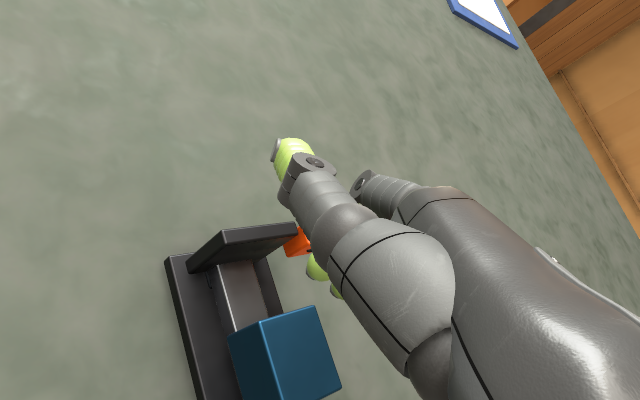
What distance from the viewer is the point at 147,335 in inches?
11.26

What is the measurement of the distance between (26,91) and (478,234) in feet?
1.08

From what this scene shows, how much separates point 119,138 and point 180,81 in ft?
0.30

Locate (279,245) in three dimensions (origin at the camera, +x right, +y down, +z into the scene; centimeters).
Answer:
(-2.9, 3.3, 31.7)

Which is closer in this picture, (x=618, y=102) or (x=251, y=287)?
(x=251, y=287)

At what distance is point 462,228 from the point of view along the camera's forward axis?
111mm

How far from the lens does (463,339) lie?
0.279 ft

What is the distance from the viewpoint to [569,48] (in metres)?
1.64

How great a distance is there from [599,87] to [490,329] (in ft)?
6.58

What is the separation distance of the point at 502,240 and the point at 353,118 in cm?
44.7

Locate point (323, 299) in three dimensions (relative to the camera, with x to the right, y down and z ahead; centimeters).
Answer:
(0.3, 8.8, 38.7)

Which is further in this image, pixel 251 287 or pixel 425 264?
pixel 251 287

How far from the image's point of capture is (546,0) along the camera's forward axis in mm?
1785

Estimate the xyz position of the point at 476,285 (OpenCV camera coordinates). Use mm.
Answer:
(33, 18, 92)

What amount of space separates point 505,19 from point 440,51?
1.694ft

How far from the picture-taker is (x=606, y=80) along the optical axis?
1.70 m

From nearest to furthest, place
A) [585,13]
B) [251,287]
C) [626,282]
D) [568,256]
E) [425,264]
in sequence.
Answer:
1. [425,264]
2. [251,287]
3. [568,256]
4. [626,282]
5. [585,13]

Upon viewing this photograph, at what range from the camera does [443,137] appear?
2.169ft

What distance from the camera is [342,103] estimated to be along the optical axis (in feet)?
1.76

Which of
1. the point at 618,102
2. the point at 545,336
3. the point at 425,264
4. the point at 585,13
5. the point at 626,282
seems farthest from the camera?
the point at 618,102

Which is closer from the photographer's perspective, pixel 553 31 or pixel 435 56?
pixel 435 56

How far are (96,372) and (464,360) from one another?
25.0 centimetres

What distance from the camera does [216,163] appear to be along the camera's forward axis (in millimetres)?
381
